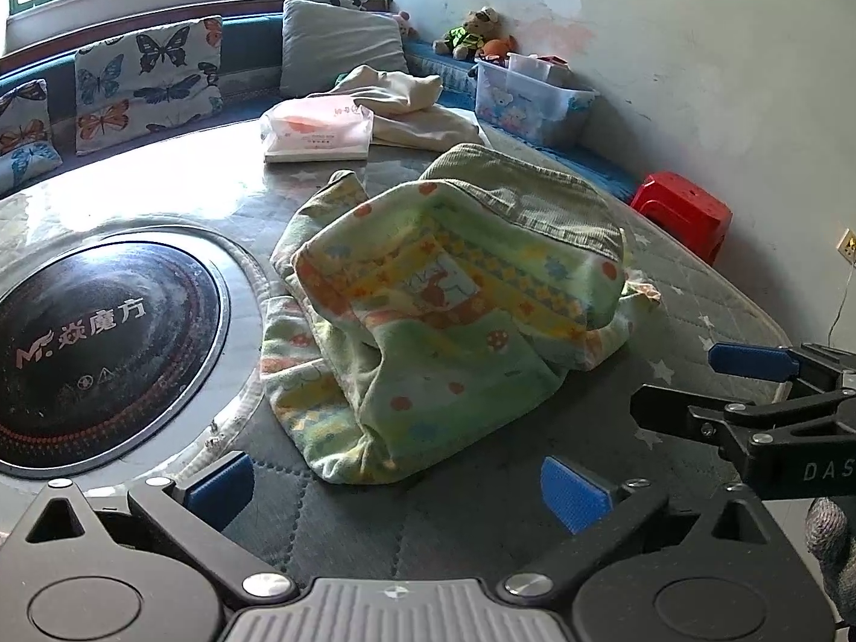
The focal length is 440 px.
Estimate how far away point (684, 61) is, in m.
1.052
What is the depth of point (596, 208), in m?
0.238
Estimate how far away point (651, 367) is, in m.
0.302
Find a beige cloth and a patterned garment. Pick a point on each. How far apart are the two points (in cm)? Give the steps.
Beige cloth: pixel (403, 107), depth ≈ 53.9 cm
Patterned garment: pixel (444, 303), depth ≈ 21.1 cm
Offset in the image plane ≈ 30.1 cm
Depth offset = 53.9 - 21.1 = 32.8 cm
Straight-line distance = √(offset in the image plane² + depth offset²) = √(30.1² + 32.8²) = 44.5 cm
